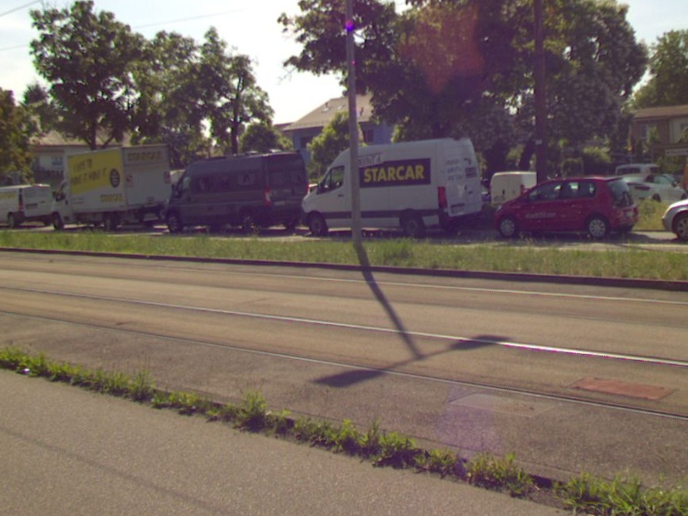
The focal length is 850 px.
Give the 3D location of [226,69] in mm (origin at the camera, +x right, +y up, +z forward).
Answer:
(-4216, 6661, 30313)

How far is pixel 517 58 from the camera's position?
986 inches

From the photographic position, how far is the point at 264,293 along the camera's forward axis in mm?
12524

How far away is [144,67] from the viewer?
123ft

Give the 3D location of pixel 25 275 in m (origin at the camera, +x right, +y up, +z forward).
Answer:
(-6.40, -0.33, 17.17)

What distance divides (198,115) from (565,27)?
1456 centimetres

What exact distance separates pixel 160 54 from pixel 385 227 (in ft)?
42.6

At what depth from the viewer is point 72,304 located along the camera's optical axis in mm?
12244

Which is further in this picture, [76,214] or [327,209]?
[76,214]

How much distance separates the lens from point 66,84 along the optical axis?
36.6m

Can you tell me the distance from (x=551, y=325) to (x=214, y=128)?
26.4 m

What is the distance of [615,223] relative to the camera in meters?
19.7

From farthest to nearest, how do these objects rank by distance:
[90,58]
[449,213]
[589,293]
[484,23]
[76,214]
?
[90,58] → [76,214] → [484,23] → [449,213] → [589,293]

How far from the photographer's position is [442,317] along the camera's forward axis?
371 inches

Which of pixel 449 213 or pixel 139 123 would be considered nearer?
pixel 449 213

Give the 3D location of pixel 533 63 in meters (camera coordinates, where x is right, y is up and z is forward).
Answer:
(5.63, 5.61, 24.71)

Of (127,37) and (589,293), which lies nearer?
(589,293)

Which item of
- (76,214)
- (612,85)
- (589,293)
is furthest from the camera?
(612,85)

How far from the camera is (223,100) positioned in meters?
32.2

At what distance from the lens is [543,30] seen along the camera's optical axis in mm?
24499

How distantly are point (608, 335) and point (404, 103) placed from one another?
1841cm

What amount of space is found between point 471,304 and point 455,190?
12540 mm

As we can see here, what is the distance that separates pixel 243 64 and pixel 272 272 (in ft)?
56.3
